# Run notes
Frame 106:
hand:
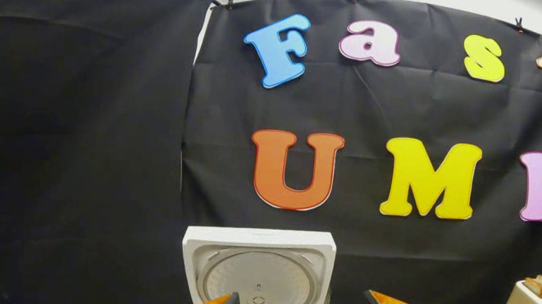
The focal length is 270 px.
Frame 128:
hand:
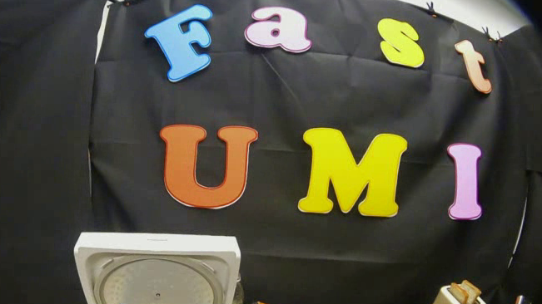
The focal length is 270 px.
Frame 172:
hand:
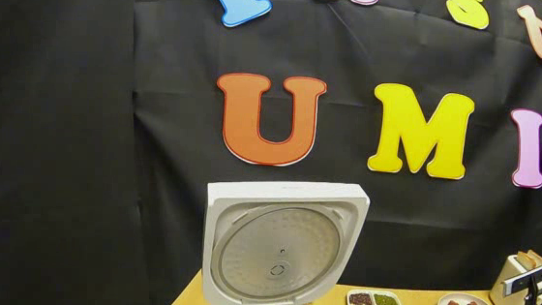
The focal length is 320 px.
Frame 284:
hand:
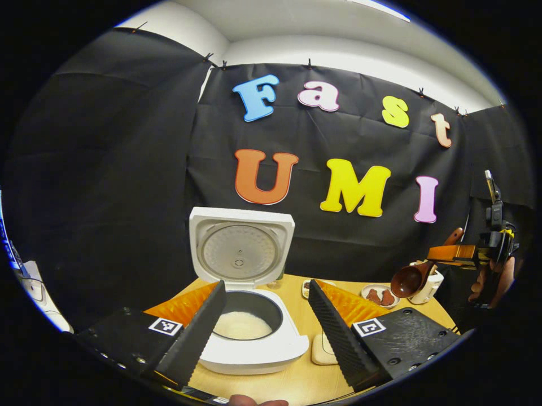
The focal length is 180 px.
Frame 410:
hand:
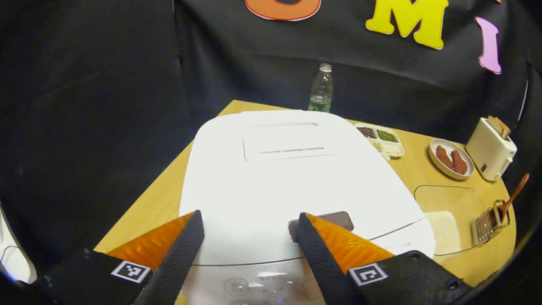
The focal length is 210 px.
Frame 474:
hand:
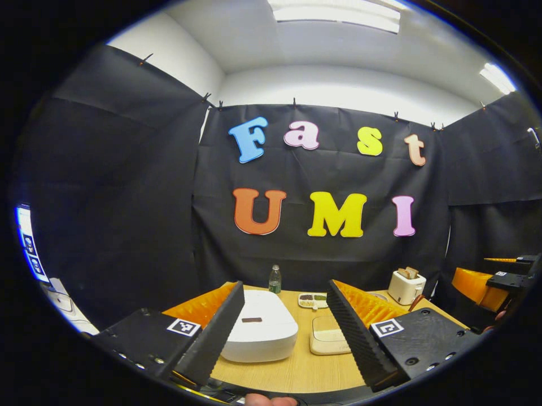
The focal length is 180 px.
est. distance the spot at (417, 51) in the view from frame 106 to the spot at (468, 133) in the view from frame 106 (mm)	371
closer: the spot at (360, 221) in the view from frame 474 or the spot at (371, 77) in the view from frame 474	spot at (360, 221) in the view from frame 474
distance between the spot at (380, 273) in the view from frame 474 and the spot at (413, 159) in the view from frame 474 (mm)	860
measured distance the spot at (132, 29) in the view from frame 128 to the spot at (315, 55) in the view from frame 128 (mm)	666
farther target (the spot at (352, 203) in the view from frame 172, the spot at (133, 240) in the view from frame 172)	spot at (133, 240) in the view from frame 172
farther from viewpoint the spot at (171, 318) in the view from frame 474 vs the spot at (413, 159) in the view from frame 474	spot at (413, 159) in the view from frame 474
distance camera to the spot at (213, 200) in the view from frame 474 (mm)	1022
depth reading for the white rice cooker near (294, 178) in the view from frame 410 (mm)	221
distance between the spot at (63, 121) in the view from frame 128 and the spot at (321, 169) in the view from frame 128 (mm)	807
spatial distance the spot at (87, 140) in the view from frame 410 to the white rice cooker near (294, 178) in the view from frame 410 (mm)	616
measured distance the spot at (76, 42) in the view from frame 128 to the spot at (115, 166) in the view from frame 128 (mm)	543
